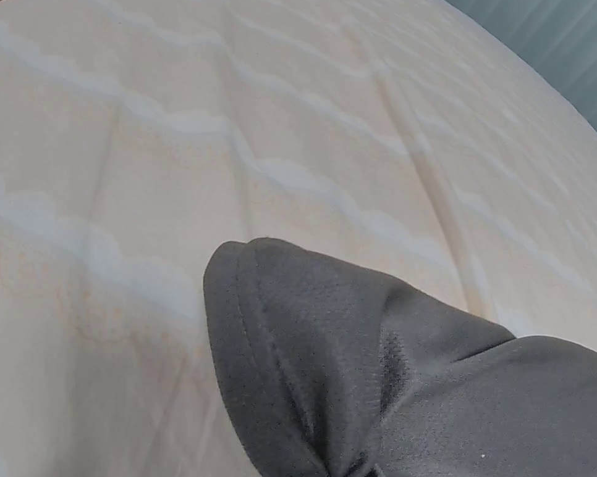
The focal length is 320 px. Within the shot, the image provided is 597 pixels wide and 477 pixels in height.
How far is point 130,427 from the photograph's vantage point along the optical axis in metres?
0.076

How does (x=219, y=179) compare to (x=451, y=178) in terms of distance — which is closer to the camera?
(x=219, y=179)

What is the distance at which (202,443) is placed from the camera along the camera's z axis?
0.259ft

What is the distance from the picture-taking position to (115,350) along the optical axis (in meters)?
0.086

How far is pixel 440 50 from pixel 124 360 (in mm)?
507

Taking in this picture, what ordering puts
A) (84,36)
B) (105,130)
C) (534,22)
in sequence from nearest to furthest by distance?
1. (105,130)
2. (84,36)
3. (534,22)

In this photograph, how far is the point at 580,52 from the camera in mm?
1032

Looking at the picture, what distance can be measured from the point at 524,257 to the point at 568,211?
17.0 cm

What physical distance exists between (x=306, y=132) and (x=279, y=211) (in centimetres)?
6.4

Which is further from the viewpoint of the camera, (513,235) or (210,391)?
(513,235)

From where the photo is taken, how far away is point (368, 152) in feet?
0.619

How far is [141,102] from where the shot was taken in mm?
150

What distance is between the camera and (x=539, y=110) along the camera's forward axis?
49.8 centimetres

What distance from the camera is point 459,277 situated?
155mm

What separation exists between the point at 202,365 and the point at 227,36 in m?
0.221

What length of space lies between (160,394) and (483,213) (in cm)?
21.3

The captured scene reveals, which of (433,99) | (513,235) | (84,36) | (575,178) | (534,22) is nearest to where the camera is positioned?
(84,36)

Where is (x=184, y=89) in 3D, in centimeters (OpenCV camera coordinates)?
(-6.1, -8.1, 16.4)

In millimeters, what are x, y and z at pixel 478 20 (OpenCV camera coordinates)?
(741, -978, 1139)

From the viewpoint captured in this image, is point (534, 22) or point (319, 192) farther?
point (534, 22)

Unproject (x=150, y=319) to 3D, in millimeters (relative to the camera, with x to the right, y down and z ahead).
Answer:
(-47, 24, 95)

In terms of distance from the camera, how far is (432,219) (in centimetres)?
17.3

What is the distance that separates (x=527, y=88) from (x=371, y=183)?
0.677 m
